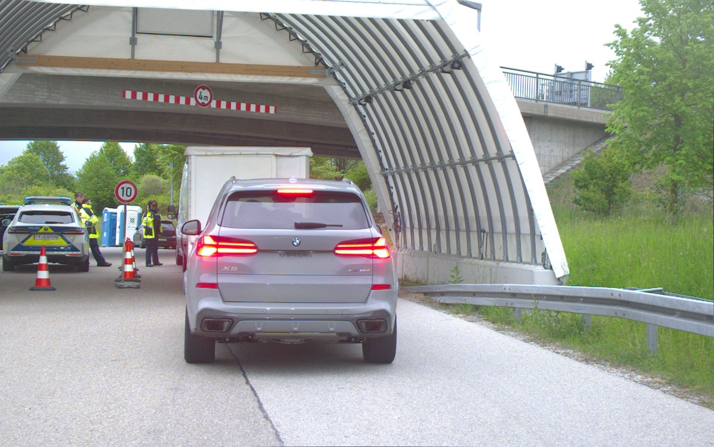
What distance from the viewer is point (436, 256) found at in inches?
1035

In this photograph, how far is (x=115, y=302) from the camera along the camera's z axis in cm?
1927

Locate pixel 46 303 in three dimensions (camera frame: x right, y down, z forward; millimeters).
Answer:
(-4573, 1243, 18888)

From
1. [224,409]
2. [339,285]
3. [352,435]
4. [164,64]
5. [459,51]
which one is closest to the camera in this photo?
[352,435]

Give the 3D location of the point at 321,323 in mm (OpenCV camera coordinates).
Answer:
(-281, 895, 10972)

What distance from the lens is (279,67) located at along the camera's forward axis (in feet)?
95.4

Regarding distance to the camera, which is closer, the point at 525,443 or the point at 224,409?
the point at 525,443

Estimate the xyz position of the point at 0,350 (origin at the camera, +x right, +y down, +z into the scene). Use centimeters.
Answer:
(-359, 133, 1292)

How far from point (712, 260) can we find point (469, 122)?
7410 mm

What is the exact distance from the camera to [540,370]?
1187cm

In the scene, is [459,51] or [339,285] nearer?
[339,285]

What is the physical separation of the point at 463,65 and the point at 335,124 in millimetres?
25310

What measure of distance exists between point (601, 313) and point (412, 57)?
11.0 meters

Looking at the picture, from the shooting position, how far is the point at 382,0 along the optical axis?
1939cm

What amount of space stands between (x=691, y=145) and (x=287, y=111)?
58.7 feet

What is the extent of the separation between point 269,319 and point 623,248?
37.3 ft

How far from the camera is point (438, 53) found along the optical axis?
22.5m

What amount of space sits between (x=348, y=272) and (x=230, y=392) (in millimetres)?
1544

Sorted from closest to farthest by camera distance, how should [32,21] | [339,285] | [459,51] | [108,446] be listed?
[108,446] < [339,285] < [459,51] < [32,21]

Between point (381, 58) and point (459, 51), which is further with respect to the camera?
point (381, 58)

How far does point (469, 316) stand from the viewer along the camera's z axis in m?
18.3

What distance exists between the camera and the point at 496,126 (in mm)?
21774

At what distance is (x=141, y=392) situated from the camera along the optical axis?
1020 centimetres
